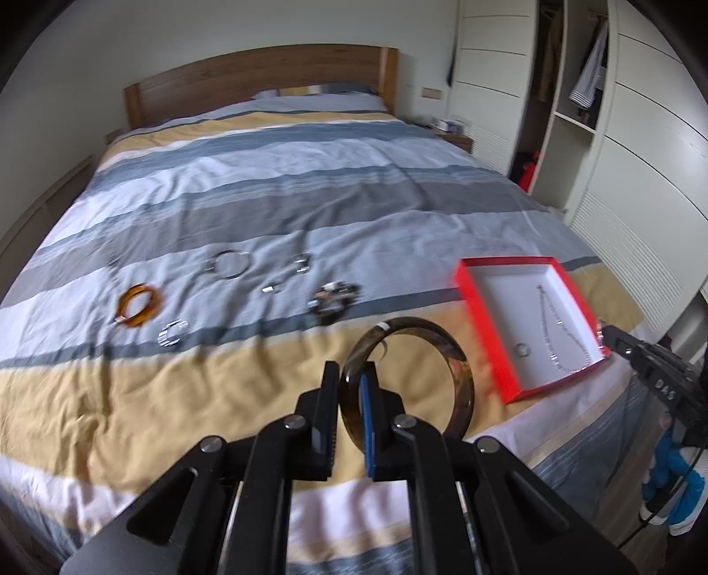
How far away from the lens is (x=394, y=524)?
0.570 feet

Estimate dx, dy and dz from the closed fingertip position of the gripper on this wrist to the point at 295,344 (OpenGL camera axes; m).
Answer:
(-0.061, -0.018, -0.169)

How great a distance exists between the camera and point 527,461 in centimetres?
20.3

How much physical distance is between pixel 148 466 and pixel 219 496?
244 millimetres

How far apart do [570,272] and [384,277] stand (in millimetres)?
384

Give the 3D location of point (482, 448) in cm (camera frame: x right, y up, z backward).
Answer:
(3.7, -4.2, -6.1)

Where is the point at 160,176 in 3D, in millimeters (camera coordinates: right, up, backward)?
(-641, 410, -685)

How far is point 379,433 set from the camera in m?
0.074

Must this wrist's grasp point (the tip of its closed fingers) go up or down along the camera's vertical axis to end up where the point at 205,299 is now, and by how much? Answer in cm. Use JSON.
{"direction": "up", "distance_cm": 3.3}

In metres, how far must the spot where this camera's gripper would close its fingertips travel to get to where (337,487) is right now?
0.150

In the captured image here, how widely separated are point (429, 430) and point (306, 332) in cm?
25.0

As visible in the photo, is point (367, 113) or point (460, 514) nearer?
point (460, 514)

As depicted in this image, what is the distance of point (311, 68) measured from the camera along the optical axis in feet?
4.111

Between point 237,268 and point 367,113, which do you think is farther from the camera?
point 367,113

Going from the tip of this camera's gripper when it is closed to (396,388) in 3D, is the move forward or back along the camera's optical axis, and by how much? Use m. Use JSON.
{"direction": "forward", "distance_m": 0.139}

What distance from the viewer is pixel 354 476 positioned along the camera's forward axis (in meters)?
0.203

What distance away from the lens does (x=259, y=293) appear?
1.153ft

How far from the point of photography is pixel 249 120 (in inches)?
42.57

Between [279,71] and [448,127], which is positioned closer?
[279,71]

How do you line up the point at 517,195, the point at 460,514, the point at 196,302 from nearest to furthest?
the point at 460,514 < the point at 196,302 < the point at 517,195

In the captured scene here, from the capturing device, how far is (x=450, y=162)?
0.743 metres

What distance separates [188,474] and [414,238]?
1.449 feet

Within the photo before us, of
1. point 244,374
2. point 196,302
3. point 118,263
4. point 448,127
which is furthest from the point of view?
point 448,127

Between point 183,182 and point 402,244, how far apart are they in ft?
2.109

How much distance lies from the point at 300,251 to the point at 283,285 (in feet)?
0.250

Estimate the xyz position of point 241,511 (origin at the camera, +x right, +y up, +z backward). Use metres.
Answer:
(-0.022, -0.043, -0.039)

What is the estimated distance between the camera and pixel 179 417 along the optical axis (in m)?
0.220
